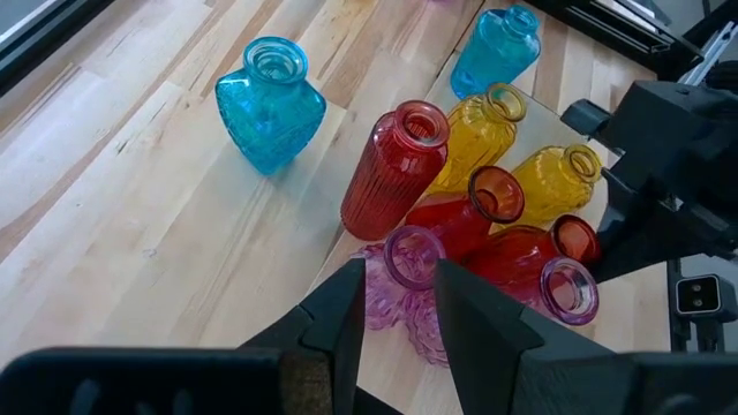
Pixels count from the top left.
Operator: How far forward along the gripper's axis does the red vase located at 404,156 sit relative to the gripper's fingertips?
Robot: Around 13.6 centimeters
